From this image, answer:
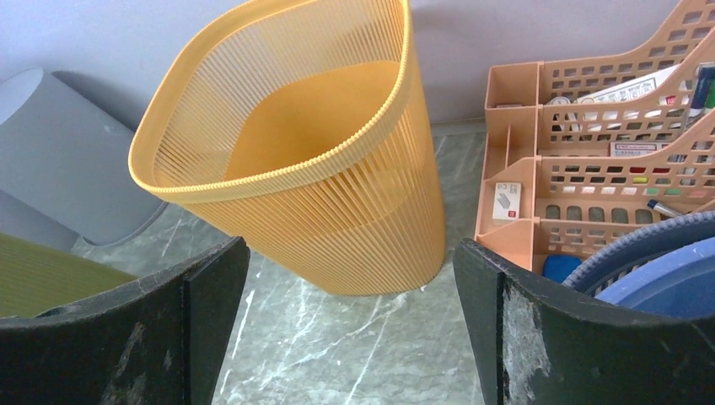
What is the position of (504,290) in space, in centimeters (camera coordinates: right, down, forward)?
(3.6, 2.3, 9.5)

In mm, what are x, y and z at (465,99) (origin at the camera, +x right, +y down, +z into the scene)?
(158, -159, 570)

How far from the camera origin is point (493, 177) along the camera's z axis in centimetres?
46.4

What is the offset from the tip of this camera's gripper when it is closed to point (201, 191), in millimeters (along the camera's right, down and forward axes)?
(-107, -25, 103)

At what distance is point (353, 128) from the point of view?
0.513 metres

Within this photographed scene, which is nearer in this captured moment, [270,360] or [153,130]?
[153,130]

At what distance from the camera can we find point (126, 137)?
694mm

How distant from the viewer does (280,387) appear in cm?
46.3

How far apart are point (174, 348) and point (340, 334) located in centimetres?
40.7

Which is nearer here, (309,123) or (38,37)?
(309,123)

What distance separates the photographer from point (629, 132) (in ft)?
1.465

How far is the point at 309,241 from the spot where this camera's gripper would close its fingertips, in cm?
18.6

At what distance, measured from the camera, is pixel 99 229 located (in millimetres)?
695

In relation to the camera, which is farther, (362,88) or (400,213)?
(362,88)

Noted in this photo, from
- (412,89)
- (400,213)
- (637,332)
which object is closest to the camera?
(637,332)

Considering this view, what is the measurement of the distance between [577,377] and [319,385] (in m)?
0.442

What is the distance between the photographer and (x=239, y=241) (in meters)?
0.139

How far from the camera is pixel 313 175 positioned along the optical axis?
9.18 inches

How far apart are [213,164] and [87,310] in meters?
0.341

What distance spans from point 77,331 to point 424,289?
1.431 feet

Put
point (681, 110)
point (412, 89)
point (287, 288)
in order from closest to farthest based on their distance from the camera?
point (412, 89) → point (681, 110) → point (287, 288)

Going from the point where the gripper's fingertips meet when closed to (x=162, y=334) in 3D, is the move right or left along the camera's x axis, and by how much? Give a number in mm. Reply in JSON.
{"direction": "left", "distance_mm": 42}

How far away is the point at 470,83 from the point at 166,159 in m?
0.423

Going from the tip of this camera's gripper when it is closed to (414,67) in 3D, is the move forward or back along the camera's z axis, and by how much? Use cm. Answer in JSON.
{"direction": "forward", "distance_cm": 11.5}

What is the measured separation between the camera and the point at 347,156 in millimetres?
227

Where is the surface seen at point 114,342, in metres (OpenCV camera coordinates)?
(-0.048, 0.027, 0.070)

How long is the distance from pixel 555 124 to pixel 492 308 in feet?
1.446
